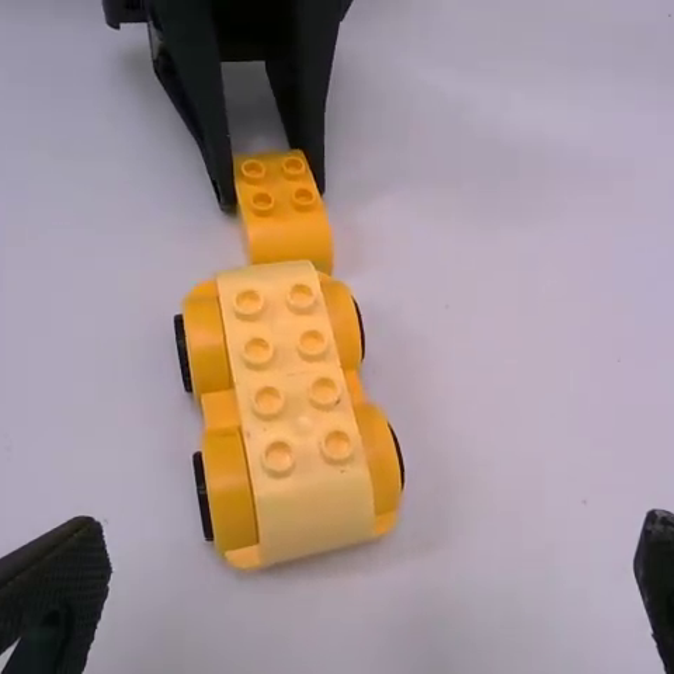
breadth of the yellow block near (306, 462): 3cm
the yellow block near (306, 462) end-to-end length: 9cm
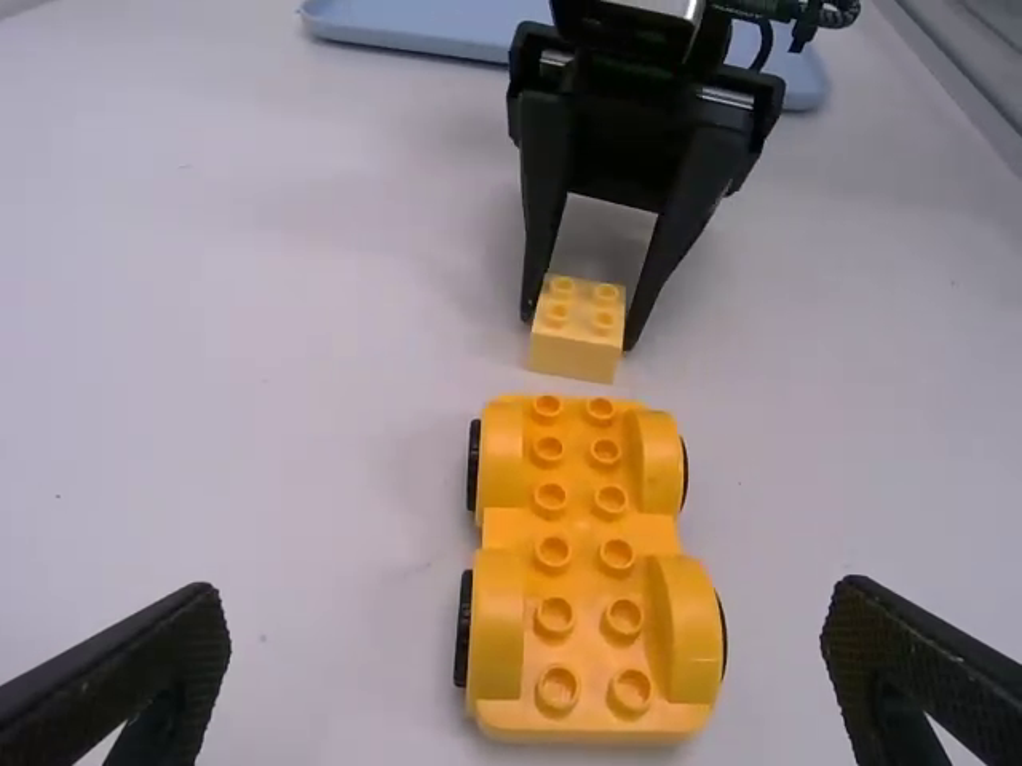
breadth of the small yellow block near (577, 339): 3cm
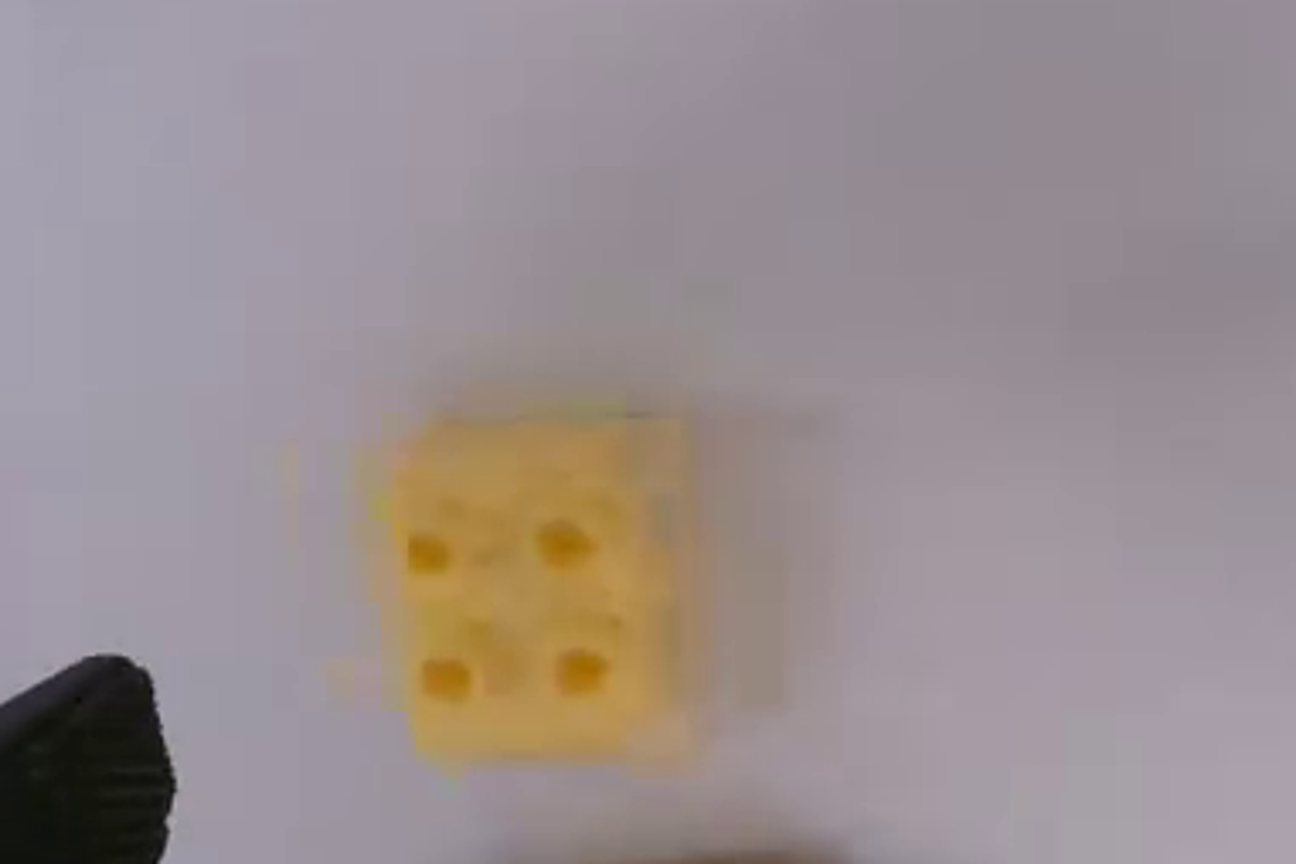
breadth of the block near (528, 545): 4cm
